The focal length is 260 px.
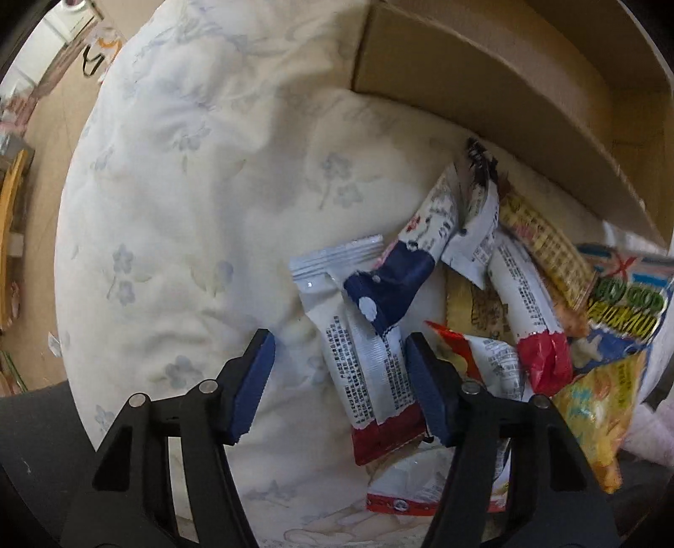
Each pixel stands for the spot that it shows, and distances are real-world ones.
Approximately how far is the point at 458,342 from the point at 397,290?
0.035 metres

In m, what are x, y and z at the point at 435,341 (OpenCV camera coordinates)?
(0.046, 0.034, 0.114)

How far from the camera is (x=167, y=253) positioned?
0.108 meters

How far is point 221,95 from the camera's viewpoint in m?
0.114

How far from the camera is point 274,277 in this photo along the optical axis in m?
0.114

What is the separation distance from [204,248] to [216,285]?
19mm

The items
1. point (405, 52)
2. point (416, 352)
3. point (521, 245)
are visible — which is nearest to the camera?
point (405, 52)

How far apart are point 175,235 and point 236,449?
0.375 ft

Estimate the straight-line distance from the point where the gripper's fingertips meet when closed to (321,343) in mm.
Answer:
18

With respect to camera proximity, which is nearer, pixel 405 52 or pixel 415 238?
pixel 405 52

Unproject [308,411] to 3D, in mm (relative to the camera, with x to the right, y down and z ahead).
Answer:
(-14, 69, 112)

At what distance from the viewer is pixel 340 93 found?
0.120m

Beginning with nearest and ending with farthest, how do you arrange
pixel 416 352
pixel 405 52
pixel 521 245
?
pixel 405 52 → pixel 416 352 → pixel 521 245

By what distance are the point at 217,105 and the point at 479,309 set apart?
175 millimetres

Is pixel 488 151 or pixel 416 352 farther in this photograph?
pixel 488 151

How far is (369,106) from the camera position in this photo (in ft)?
0.400

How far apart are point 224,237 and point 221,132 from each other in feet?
0.185

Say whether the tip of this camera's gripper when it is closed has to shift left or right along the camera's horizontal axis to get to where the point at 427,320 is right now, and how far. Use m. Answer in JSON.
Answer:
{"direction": "right", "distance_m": 0.043}

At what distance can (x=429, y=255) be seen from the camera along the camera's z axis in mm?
103

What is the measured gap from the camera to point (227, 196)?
0.365ft

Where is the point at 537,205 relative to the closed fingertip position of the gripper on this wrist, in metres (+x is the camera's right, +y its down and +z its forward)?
(0.138, -0.080, 0.006)

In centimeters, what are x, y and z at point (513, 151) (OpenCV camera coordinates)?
(10.9, -7.4, 12.3)

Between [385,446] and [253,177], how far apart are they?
0.141 meters

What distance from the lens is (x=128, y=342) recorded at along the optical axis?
103 millimetres

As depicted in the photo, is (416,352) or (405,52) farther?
(416,352)

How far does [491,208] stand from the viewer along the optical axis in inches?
4.22

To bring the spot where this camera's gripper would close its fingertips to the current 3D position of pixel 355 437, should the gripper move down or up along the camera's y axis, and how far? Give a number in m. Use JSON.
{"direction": "down", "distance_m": 0.043}
